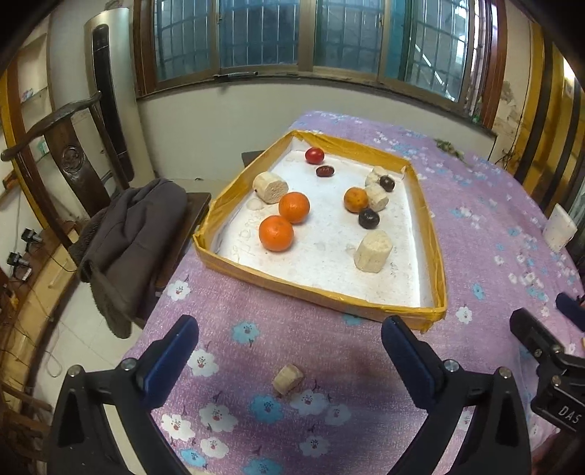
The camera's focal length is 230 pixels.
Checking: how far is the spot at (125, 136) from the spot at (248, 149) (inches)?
37.4
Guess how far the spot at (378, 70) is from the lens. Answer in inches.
38.2
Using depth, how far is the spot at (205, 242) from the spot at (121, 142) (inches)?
64.7
